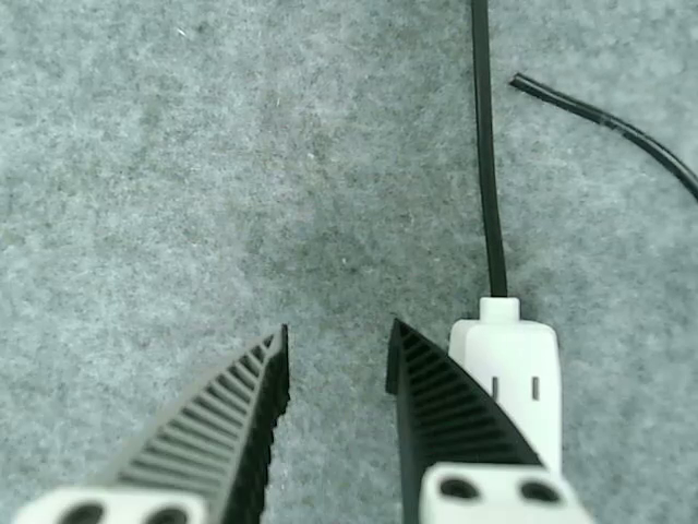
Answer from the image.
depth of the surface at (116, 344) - 6.5 in
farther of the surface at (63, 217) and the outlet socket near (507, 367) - the surface at (63, 217)
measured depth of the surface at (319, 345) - 6.5 in
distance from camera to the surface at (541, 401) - 5.3 in
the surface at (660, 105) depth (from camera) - 6.1 in
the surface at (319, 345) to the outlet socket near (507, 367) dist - 2.4 in
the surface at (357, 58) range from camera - 6.1 in
